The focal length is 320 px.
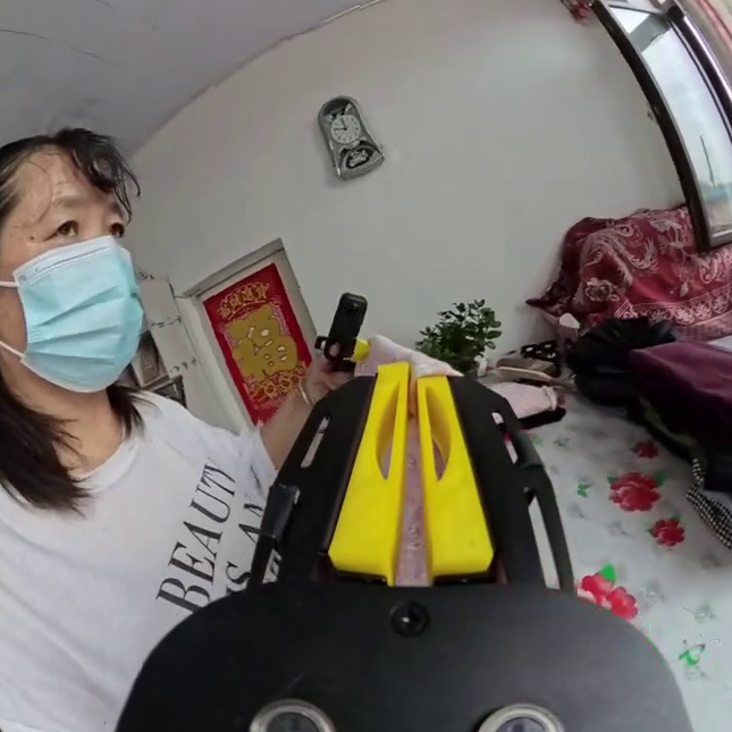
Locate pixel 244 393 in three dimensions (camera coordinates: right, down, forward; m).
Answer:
(-0.713, 0.156, 1.792)

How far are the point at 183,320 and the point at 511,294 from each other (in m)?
1.778

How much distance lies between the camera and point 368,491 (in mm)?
73

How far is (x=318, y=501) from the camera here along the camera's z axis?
7.1 cm

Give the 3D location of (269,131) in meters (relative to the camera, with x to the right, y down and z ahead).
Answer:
(-0.505, -1.158, 1.301)

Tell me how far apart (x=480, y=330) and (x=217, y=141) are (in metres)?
1.624

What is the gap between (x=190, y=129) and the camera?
1.320 metres

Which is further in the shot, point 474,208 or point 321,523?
point 474,208

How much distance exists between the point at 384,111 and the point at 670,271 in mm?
1431

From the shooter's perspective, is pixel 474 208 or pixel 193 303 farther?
pixel 193 303

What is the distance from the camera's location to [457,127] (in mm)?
1213

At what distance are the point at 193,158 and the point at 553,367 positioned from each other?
2034mm

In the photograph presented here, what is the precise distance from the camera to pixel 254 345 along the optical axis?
169.7 centimetres

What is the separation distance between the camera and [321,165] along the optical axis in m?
1.332

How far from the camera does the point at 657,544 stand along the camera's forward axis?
0.345 meters

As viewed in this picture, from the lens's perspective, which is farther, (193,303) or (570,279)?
(193,303)

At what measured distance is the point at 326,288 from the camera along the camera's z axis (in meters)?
1.486

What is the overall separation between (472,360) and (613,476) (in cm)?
72.6

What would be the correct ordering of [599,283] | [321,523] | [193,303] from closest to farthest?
1. [321,523]
2. [599,283]
3. [193,303]

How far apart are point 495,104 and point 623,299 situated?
1101mm

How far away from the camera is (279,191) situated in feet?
4.536

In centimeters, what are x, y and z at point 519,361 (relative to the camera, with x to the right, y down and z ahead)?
(67.9, -2.2, 130.6)

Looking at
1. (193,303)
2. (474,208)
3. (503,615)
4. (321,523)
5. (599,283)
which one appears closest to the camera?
(503,615)
